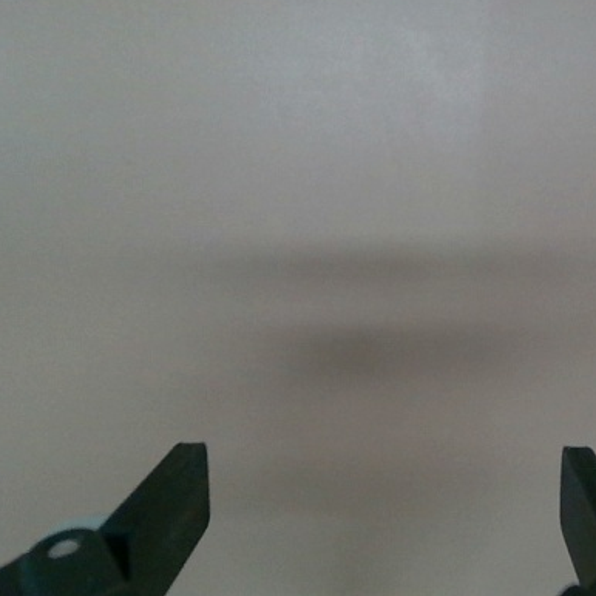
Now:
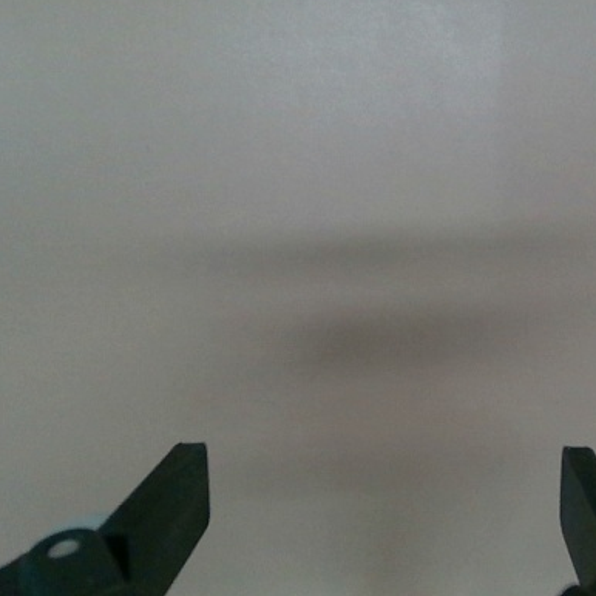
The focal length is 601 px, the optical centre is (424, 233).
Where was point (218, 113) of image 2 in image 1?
[200, 129]
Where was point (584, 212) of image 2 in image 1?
[561, 241]
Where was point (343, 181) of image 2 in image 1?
[322, 201]
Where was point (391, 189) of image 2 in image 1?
[369, 211]
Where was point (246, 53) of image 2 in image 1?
[230, 71]
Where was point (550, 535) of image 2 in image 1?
[518, 566]
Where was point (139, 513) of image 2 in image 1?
on the gripper
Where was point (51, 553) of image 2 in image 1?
on the gripper
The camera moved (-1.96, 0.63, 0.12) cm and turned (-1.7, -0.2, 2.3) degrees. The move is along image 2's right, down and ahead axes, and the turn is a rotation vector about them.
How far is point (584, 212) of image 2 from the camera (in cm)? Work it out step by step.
Match in image 1: (561, 241)
Lens distortion: small
With the camera's turn undone = (561, 241) rotated by (1.7, 0.2, -2.3) degrees = (563, 218)
Parallax in x = 563 - 584 = -21 px
Pixels from centre = 563 - 424 = 139 px
Depth = (focal length * move right - pixels from centre * move ahead) / parallax = (601 * (-1.96) - 139 * 0.12) / (-21) = (-1177.96 - 16.68) / (-21) = -1194.64 / (-21) = 56.9 cm
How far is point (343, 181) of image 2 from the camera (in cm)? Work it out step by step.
Match in image 1: (322, 201)
Lens distortion: small
With the camera's turn undone = (322, 201) rotated by (1.7, 0.2, -2.3) degrees = (322, 187)
Parallax in x = 322 - 343 = -21 px
Pixels from centre = 322 - 424 = -102 px
Depth = (focal length * move right - pixels from centre * move ahead) / parallax = (601 * (-1.96) - (-102) * 0.12) / (-21) = (-1177.96 - (-12.24)) / (-21) = -1165.72 / (-21) = 55.5 cm
